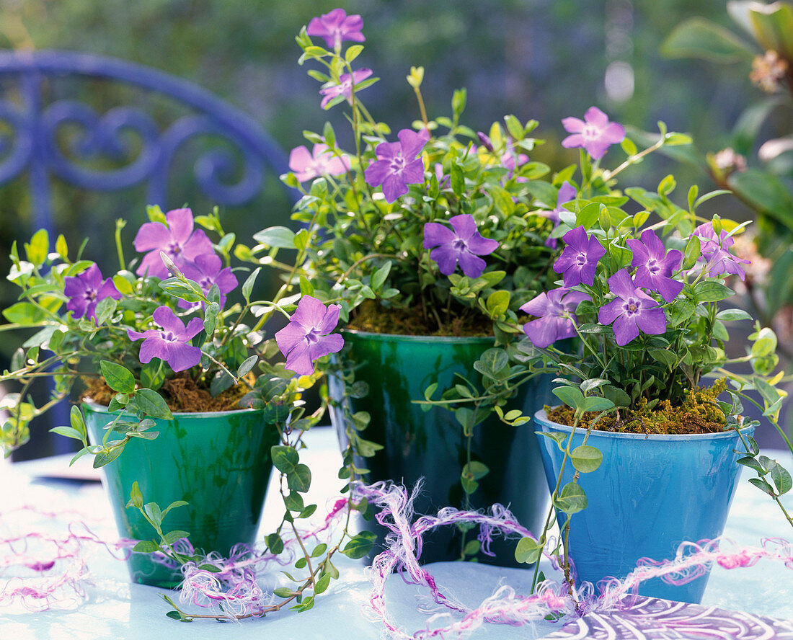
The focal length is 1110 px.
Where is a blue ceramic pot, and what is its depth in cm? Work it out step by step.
Pixel: (645, 499)
Edges: (560, 515), (736, 485)
Size in the image = sqrt((736 - 560)^2 + (515 - 485)^2) = 179 px
Real size ≈ 7.8 cm
Distance from the camera = focal length * real size / size in the image = 1110 * 7.8 / 179 = 48.4 cm
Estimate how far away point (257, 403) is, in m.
0.52
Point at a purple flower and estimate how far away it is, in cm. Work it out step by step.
Pixel: (309, 334)
Edges: (292, 370), (324, 305)
Size in the image = sqrt((324 - 292)^2 + (370 - 305)^2) = 72 px
Real size ≈ 3.3 cm
Distance from the camera = focal length * real size / size in the image = 1110 * 3.3 / 72 = 50.9 cm
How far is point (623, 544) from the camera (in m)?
0.49
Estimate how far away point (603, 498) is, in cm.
48.5
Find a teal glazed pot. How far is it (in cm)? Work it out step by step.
Pixel: (442, 434)
Edges: (348, 330), (524, 565)
Size in the image = sqrt((524 - 348)^2 + (565 - 330)^2) = 294 px
Real size ≈ 14.8 cm
Distance from the camera = focal length * real size / size in the image = 1110 * 14.8 / 294 = 55.9 cm
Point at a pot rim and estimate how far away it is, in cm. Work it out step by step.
Pixel: (644, 436)
Edges: (538, 425), (750, 434)
Size in the image = sqrt((750 - 538)^2 + (434 - 425)^2) = 212 px
Real size ≈ 9.1 cm
Distance from the camera = focal length * real size / size in the image = 1110 * 9.1 / 212 = 47.6 cm
